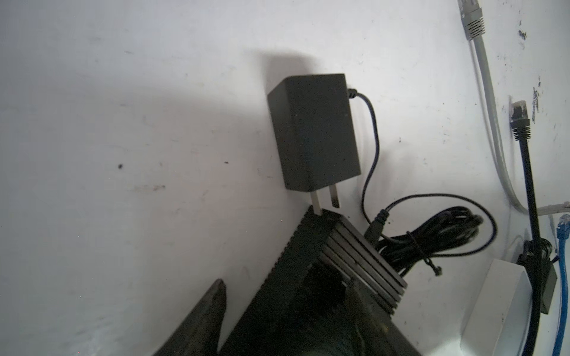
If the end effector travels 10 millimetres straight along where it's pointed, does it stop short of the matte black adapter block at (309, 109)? yes
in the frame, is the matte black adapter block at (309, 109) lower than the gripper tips no
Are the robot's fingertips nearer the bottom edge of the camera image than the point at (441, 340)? no
